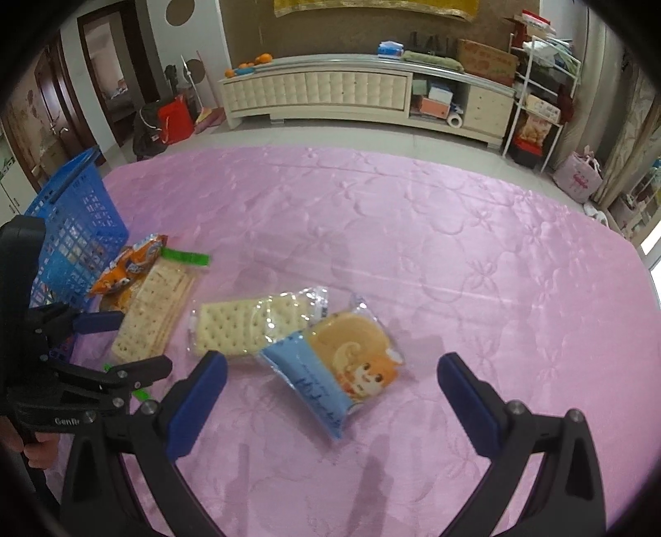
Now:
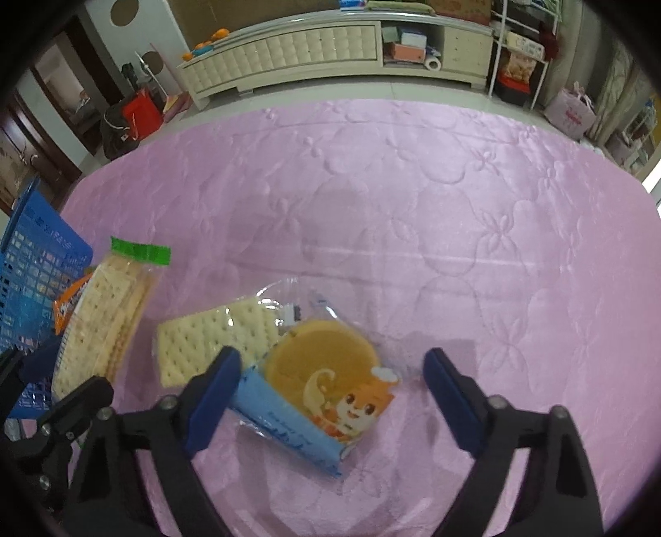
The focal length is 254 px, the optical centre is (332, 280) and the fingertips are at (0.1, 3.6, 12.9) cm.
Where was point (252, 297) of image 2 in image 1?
[290, 295]
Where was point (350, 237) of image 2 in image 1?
[369, 264]
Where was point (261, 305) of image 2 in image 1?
[297, 301]
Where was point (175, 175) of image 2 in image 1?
[223, 187]
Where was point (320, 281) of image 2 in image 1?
[343, 292]
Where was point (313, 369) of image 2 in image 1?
[345, 340]
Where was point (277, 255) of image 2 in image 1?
[311, 268]
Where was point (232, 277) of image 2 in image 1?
[271, 279]
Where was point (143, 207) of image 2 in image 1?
[188, 207]
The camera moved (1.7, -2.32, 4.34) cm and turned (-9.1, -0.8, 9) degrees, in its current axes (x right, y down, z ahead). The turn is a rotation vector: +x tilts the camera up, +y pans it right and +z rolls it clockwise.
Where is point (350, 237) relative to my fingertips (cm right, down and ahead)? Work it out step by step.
Match in image 1: (369, 264)
Lens distortion: small
Corrected for the turn = (369, 264) rotated by (9.1, 0.8, -9) degrees = (367, 217)
Disparity in y = 217 - 237 = -20 px
Pixels from centre = 217 - 280 = -63 px
Depth = (focal length * move down - pixels from centre * move ahead) / disparity = (254 * (-2.32) - (-63) * 4.34) / (-20) = (-589.28 - (-273.42)) / (-20) = -315.86 / (-20) = 15.8 cm
Right of the camera = (x - centre x) * depth / focal length = (350 - 332) * 15.8 / 254 = 1.1 cm
Down from the camera = (y - centre y) * depth / focal length = (237 - 280) * 15.8 / 254 = -2.7 cm
Offset = (right, down, depth) - fingertips = (1.1, -2.7, 15.8) - (0.1, 3.6, 12.9) = (1.0, -6.3, 2.9) cm
Between the fingers? no
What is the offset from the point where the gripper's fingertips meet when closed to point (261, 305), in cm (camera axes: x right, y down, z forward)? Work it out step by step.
Match in image 1: (297, 301)
Lens distortion: too large to triangulate
Depth by eye ≈ 13.4 cm
Right of the camera ≈ -3.9 cm
Down from the camera ≈ 1.3 cm
Offset = (right, down, depth) - fingertips = (-3.9, 1.3, 13.4) - (0.1, 3.6, 12.9) = (-4.0, -2.3, 0.5) cm
Between the fingers? no
